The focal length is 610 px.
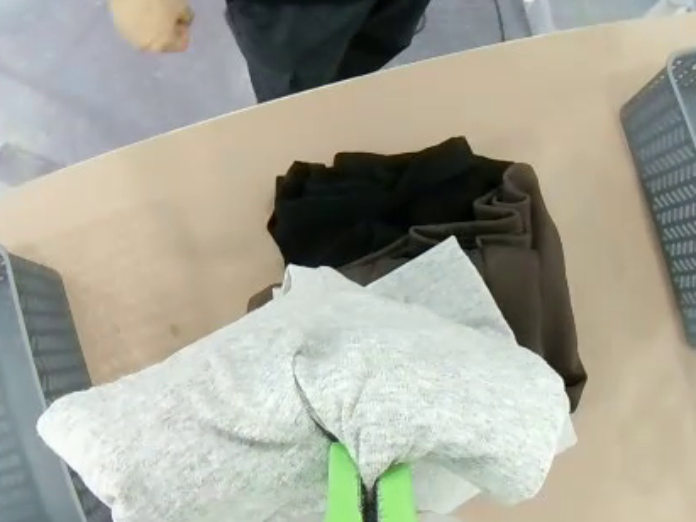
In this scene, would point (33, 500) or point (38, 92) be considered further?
point (38, 92)

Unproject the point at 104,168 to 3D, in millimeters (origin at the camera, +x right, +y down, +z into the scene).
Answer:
(-245, -94, 581)

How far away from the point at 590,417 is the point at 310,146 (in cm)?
39.3

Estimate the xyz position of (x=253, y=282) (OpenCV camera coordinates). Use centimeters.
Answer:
(-9.0, 2.0, 57.7)

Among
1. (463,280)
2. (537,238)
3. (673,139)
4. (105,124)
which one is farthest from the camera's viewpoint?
(105,124)

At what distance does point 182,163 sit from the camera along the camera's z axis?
1.916ft

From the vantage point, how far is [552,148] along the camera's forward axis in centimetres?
60.1

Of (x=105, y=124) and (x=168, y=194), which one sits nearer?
(x=168, y=194)

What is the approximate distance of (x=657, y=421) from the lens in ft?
1.913

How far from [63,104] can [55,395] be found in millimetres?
1232

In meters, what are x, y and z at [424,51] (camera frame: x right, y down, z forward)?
(0.196, -0.545, 1.526)

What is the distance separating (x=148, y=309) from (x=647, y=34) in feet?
2.047

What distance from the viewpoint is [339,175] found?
502 mm

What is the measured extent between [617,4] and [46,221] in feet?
5.229

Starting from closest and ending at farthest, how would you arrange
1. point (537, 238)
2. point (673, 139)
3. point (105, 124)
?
point (537, 238)
point (673, 139)
point (105, 124)

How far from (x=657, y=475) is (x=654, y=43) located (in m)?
0.487

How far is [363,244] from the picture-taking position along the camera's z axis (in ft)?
1.636

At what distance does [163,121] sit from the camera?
1.460 metres

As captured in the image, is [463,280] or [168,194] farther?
[168,194]

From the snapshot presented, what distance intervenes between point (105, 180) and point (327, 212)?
245 mm

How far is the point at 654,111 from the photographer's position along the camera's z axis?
0.533 m

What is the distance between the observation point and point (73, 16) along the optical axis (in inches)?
58.38

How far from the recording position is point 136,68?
4.830ft
